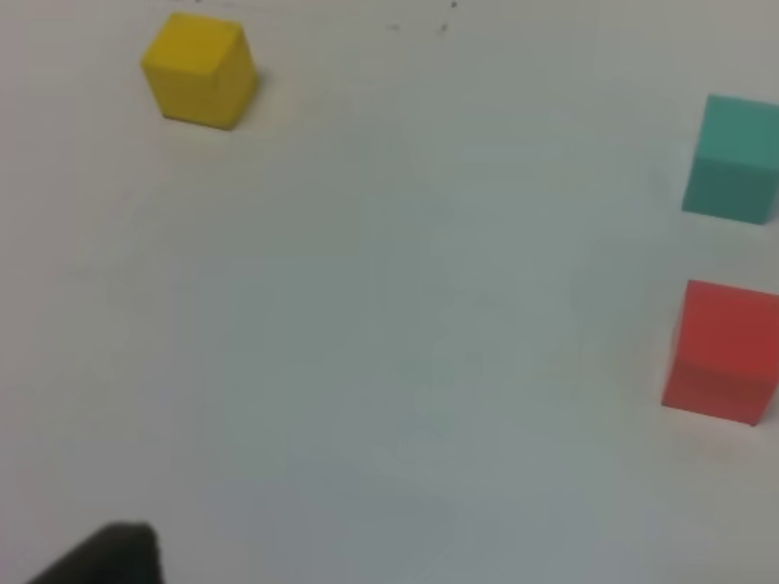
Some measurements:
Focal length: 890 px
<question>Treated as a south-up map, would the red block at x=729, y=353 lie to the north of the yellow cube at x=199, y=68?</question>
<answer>Yes.</answer>
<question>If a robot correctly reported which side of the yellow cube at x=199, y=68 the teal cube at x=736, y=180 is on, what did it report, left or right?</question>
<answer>Right.</answer>
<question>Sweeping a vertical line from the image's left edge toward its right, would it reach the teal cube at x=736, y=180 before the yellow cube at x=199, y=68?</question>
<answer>No.</answer>
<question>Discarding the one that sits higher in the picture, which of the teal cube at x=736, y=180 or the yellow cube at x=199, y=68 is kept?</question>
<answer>The teal cube.</answer>
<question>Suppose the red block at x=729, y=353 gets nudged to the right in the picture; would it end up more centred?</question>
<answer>No.</answer>
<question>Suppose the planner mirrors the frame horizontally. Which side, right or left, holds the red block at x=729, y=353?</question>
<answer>Left.</answer>
